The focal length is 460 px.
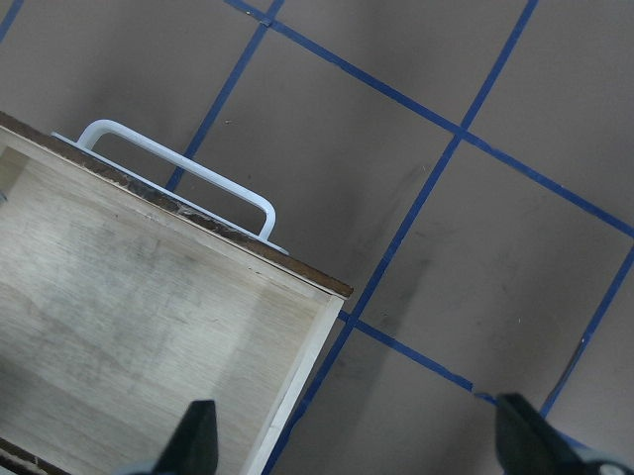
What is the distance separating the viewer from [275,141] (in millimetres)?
496

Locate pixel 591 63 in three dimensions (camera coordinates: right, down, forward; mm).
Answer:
(300, -193, 503)

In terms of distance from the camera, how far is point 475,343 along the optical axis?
1.660 feet

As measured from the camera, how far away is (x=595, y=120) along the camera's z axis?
504mm

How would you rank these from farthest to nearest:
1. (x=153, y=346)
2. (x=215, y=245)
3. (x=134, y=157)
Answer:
(x=134, y=157), (x=153, y=346), (x=215, y=245)

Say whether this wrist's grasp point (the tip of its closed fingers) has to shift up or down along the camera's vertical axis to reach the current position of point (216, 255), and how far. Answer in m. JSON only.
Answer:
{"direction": "up", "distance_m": 0.044}

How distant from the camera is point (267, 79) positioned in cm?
49.5

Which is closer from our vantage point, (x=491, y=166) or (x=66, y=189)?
(x=66, y=189)

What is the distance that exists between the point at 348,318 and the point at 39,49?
440 mm

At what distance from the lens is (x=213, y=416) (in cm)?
14.2

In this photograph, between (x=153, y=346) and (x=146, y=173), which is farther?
(x=146, y=173)

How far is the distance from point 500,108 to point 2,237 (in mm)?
496

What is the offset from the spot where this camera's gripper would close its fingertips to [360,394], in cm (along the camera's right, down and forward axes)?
(3.3, 11.2, 34.4)

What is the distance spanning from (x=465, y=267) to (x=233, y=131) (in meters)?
0.29

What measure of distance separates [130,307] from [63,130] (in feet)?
0.77

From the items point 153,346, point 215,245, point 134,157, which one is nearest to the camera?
point 215,245

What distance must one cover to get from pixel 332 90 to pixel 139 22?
0.22 metres

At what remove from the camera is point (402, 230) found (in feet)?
1.65

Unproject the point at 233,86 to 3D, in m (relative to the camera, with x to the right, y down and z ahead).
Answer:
(-0.091, -0.164, 0.494)

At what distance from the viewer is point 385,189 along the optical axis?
1.641 ft

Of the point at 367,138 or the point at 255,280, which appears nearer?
the point at 255,280

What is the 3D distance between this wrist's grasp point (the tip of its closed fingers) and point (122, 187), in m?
0.24

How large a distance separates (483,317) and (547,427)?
40.5 centimetres

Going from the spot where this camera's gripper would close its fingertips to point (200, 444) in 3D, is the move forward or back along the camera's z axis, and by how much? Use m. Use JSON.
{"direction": "back", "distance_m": 0.034}

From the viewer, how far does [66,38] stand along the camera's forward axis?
0.49 m

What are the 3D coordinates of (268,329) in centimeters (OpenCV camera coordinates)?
(-4.2, 7.7, 39.3)

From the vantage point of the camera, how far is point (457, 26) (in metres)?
0.50
